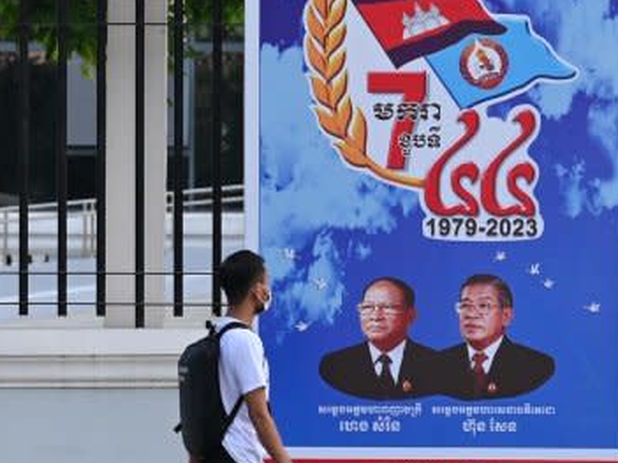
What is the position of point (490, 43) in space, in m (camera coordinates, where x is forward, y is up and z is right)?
(18.62, 0.86, 0.82)

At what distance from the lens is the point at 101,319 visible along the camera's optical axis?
804 inches

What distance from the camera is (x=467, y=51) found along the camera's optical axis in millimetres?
18650

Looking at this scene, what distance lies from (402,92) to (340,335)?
1.14 metres

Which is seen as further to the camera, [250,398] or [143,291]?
[143,291]

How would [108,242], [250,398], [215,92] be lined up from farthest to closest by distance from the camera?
[108,242] > [215,92] > [250,398]

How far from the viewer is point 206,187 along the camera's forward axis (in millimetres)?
35176

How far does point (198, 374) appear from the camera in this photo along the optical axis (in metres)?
15.6

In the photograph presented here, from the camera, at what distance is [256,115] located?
738 inches

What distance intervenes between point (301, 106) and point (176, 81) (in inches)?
23.6

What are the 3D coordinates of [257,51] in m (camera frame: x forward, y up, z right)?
(18.76, 0.82, -0.23)

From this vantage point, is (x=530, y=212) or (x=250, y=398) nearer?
(x=250, y=398)

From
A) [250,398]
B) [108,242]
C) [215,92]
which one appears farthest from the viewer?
[108,242]

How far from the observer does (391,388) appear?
18704 mm

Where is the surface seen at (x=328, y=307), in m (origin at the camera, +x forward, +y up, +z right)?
(18.71, -0.35, 0.09)

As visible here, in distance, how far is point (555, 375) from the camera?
1864 cm

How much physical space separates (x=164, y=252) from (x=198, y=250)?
497 cm

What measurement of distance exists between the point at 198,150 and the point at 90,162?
9.35 ft

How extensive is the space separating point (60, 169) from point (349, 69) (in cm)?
142

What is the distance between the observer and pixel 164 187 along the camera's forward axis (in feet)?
72.4

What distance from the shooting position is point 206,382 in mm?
15561

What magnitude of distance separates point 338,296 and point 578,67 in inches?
59.4

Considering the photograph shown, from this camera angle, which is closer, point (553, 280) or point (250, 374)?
point (250, 374)
